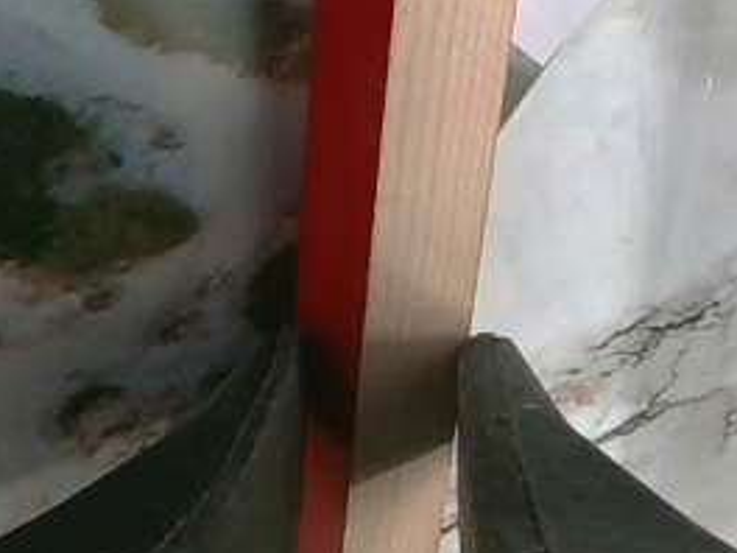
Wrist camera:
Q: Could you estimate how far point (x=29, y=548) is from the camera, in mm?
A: around 80 millimeters
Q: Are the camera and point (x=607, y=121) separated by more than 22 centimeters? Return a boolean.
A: false
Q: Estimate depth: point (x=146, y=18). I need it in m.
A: around 0.124 meters
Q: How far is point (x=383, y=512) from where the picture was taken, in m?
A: around 0.155 meters
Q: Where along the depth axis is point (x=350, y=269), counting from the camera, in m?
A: around 0.138 meters
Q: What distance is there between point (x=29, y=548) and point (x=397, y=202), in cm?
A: around 6.5 centimeters
